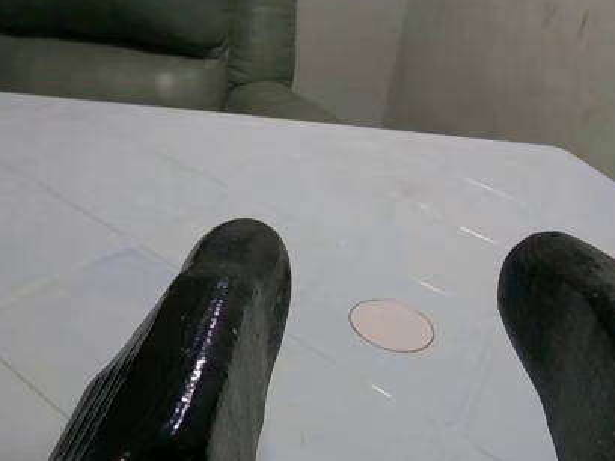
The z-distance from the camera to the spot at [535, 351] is 9.1 centimeters.
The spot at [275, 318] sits 9.5 centimeters from the camera.
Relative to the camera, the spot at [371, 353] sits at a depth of 33.3 centimeters.
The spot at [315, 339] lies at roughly 33.7 centimeters from the camera.
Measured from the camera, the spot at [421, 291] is 40.1 centimeters away.
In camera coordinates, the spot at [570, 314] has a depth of 7.9 centimeters.
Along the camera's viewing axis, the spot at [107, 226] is 41.5 centimeters out.
